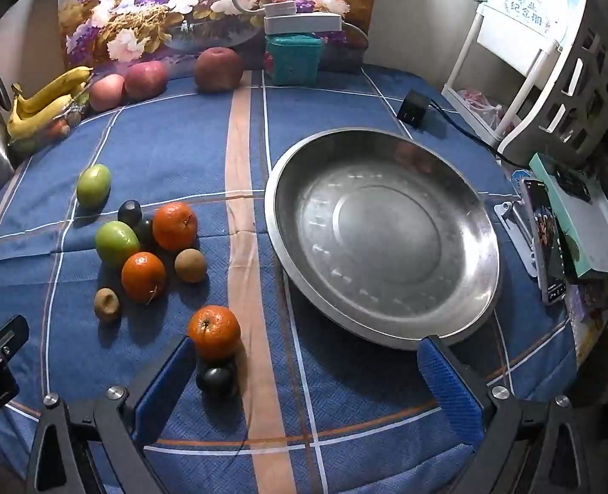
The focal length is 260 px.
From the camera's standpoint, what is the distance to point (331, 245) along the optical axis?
0.226 meters

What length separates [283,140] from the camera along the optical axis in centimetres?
28.4

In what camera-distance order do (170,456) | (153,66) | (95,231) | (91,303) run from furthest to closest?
(153,66)
(95,231)
(91,303)
(170,456)

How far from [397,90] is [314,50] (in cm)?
19.0

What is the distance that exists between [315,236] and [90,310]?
214 mm

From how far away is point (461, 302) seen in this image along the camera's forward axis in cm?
20.2

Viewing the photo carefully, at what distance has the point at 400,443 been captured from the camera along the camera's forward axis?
5.70 inches

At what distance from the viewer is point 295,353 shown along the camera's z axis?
6.95 inches

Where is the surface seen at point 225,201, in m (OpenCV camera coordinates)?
(-0.073, -0.043, 0.233)

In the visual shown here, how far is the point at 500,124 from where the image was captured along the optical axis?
378 mm

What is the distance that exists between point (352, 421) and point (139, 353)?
0.166m

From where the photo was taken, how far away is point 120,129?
0.282 metres

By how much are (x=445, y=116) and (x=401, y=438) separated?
49.0cm

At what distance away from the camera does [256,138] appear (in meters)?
0.280

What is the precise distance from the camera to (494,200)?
29.6 cm

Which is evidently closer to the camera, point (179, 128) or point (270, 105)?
point (179, 128)

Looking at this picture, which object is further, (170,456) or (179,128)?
(179,128)

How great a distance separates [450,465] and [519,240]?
0.286 metres

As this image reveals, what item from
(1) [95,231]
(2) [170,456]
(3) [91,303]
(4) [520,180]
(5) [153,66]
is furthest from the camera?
(5) [153,66]

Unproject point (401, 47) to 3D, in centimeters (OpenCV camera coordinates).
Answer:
(22.0, -46.0, 43.8)

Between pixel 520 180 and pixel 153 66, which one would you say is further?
pixel 153 66

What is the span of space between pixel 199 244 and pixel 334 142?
0.169 meters

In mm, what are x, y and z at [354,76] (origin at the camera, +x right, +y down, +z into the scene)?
(95, -325, 416)
